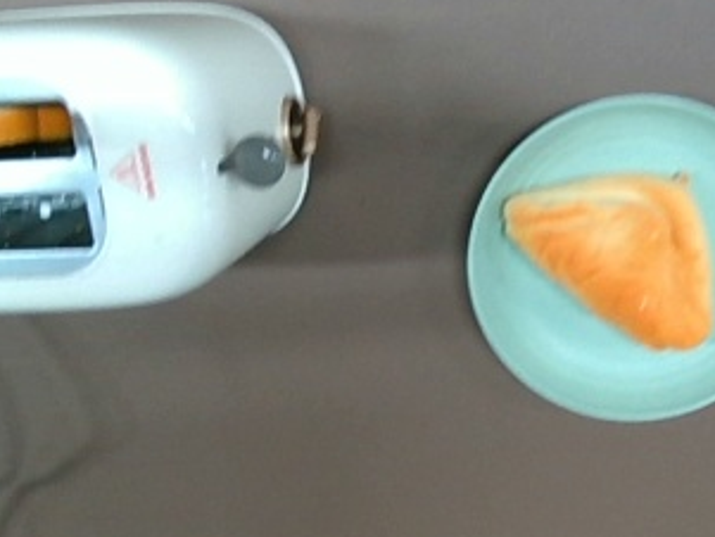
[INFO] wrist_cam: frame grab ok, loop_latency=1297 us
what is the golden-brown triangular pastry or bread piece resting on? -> It's resting on a light green plate.
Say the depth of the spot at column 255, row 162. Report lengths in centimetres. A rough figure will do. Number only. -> 43
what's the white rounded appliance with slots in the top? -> a toaster
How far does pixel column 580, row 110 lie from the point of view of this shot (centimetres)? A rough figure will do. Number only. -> 51
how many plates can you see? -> There is one plate.
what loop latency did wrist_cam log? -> The logged loop latency was 1297 us.
